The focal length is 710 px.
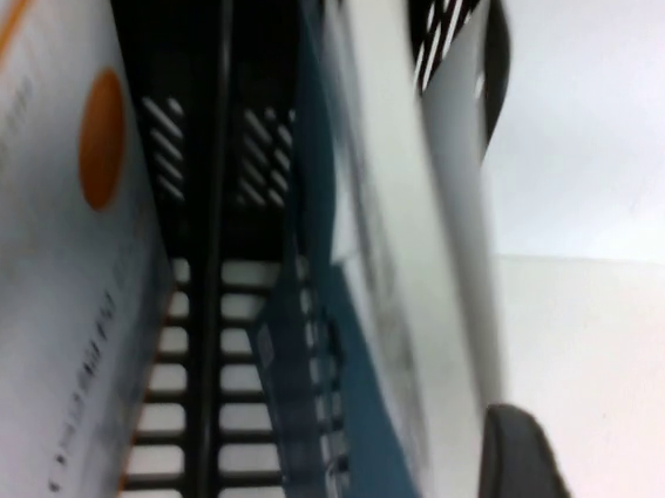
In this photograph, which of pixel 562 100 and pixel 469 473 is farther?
pixel 562 100

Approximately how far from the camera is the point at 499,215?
1.498ft

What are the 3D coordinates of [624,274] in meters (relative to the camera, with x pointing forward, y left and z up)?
(0.520, -0.213, -0.019)

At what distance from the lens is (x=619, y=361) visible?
0.489 meters

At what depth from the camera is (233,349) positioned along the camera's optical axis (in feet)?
1.366

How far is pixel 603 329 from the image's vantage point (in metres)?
0.497

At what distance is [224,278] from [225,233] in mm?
28

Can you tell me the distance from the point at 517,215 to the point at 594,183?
50 mm

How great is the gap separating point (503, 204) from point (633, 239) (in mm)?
115

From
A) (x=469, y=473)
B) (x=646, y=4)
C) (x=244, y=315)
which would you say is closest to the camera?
(x=469, y=473)

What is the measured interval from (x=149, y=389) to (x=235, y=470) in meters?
0.065

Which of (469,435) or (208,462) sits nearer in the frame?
(469,435)

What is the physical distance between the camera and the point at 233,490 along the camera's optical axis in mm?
378

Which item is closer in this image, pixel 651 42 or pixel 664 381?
pixel 651 42

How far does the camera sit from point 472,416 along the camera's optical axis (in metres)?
0.169

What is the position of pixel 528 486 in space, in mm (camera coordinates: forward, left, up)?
(87, -24, -29)

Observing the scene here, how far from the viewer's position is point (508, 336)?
1.575ft

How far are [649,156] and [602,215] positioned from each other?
0.207ft

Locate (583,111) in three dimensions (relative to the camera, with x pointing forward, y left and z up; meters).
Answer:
(0.369, -0.129, 0.071)

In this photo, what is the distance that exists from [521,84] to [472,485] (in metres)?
0.237

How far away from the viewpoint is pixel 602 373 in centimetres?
48.2

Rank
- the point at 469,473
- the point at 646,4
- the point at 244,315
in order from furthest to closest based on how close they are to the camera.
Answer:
the point at 244,315, the point at 646,4, the point at 469,473

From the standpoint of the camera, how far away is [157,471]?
37.3 cm
